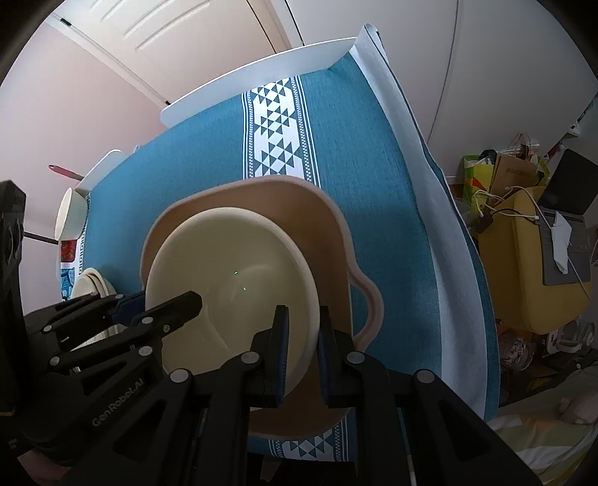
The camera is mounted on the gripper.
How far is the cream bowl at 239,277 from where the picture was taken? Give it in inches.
The cream bowl at 239,277 is at a depth of 6.1 inches.
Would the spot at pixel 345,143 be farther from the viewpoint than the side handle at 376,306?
yep
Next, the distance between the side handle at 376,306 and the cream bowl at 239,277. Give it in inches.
Taking depth into account, the side handle at 376,306 and the cream bowl at 239,277 are 3.7 inches apart.
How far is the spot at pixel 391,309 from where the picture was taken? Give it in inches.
The spot at pixel 391,309 is at a depth of 5.8 inches.
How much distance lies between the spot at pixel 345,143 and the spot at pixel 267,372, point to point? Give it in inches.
Going straight from the spot at pixel 345,143 to the spot at pixel 267,372 covers 6.9 inches.
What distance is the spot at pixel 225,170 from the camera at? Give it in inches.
In this image, the depth of the spot at pixel 225,170 is roughly 8.3 inches.
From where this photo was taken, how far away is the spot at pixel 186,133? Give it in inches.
The distance from the camera to the spot at pixel 186,133 is 9.4 inches.
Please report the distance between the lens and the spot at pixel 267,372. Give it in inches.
The spot at pixel 267,372 sits 2.9 inches from the camera.
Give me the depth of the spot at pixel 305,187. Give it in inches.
The camera sees the spot at pixel 305,187 at a depth of 4.8 inches.
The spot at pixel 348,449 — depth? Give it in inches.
The distance from the camera to the spot at pixel 348,449 is 5.3 inches.
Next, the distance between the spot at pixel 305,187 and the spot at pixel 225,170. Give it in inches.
The actual distance between the spot at pixel 305,187 and the spot at pixel 225,170 is close to 5.0 inches.
